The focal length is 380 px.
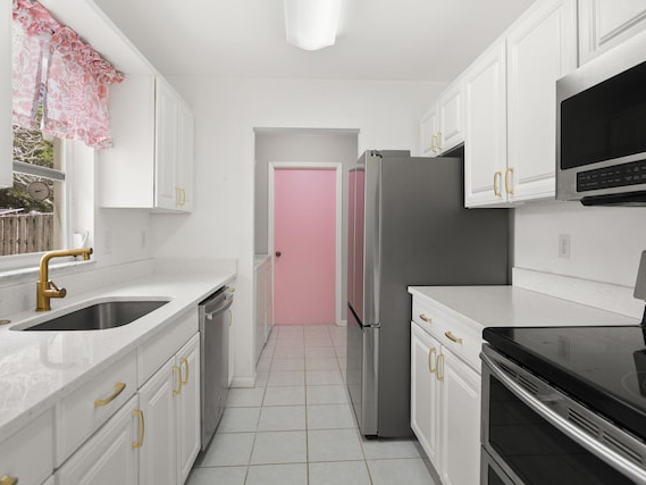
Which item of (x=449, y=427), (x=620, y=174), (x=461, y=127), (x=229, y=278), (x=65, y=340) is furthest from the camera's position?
(x=229, y=278)

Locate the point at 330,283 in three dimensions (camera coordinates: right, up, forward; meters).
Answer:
(0.10, -0.53, 4.91)

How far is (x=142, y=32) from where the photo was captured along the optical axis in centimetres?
233

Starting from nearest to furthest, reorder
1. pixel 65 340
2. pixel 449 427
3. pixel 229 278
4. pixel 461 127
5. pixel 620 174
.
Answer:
pixel 620 174, pixel 65 340, pixel 449 427, pixel 461 127, pixel 229 278

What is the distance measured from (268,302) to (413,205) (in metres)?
2.50

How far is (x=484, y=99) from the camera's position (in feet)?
6.12

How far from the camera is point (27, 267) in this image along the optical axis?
5.74ft

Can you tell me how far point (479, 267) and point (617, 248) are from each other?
0.76m

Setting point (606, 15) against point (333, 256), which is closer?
point (606, 15)

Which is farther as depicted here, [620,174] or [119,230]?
[119,230]

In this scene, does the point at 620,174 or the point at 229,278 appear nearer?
the point at 620,174

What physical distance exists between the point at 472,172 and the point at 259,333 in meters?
2.31

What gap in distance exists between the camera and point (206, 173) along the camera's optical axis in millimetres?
2995

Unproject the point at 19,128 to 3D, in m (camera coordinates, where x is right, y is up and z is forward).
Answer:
(-1.43, 0.53, 1.82)

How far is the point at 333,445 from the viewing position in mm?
2155

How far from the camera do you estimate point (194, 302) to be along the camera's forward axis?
1.85m

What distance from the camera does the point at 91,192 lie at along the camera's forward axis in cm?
219

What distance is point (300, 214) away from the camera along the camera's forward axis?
4870 millimetres

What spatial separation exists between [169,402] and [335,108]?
235cm

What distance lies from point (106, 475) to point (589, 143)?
1.68 meters

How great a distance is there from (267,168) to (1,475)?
168 inches

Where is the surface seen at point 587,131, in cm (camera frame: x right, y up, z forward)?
(80, 33, 113)

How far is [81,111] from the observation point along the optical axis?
1.91 metres
